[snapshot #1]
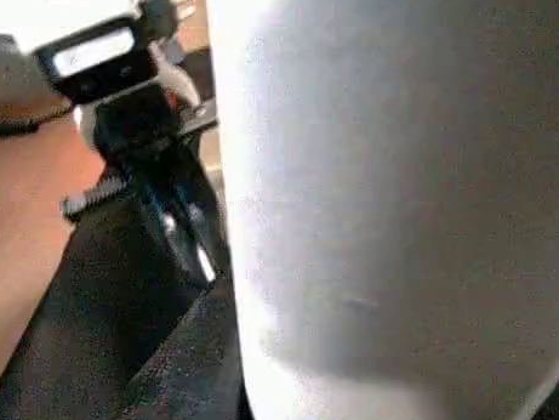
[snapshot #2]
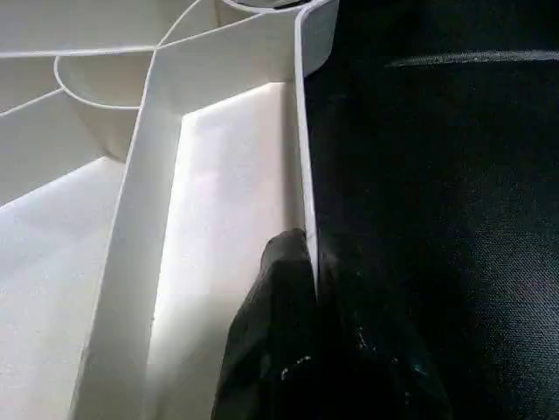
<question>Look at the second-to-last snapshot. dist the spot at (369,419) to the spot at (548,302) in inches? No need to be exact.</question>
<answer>1 in.</answer>
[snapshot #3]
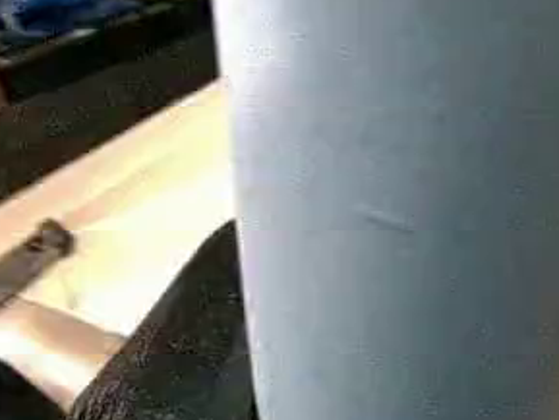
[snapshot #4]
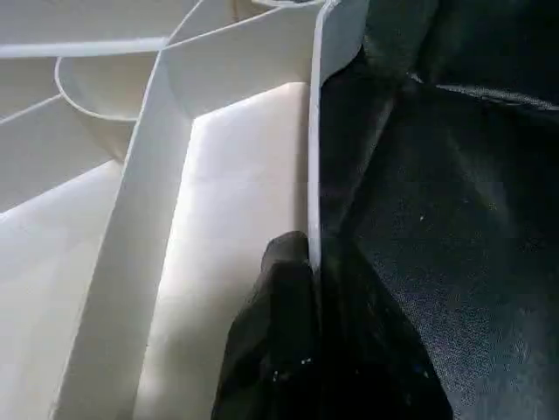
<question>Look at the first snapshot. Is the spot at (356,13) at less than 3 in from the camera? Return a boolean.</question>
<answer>True</answer>
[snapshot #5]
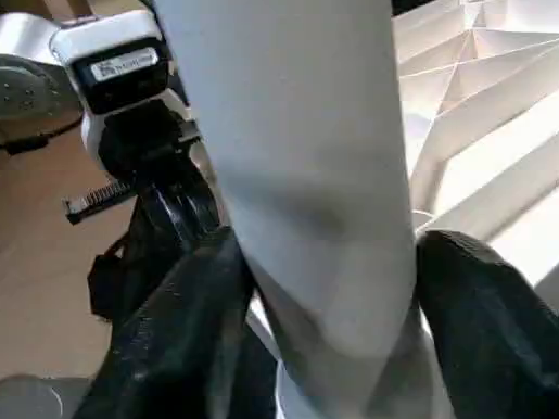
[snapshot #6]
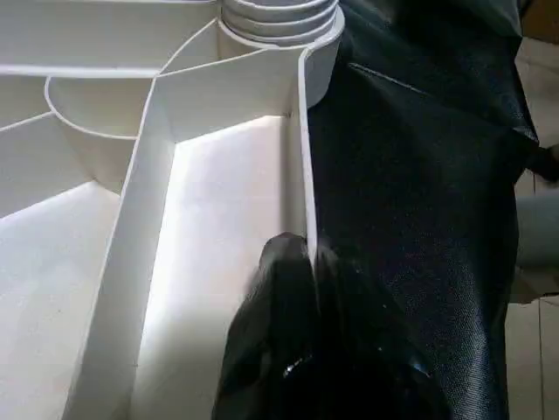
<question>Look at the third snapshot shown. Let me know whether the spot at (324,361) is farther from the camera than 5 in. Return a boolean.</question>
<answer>False</answer>
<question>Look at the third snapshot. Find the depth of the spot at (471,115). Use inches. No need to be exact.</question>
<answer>2 in.</answer>
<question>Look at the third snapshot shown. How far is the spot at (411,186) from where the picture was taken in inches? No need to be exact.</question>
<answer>2 in.</answer>
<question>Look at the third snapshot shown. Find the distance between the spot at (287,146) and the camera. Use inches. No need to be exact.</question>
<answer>2 in.</answer>
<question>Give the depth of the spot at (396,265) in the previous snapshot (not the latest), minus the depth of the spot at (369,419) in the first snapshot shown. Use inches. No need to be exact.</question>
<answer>1 in.</answer>
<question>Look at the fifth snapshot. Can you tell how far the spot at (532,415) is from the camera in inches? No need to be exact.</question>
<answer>2 in.</answer>
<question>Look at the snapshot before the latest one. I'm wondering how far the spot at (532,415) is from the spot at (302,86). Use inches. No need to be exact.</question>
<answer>2 in.</answer>
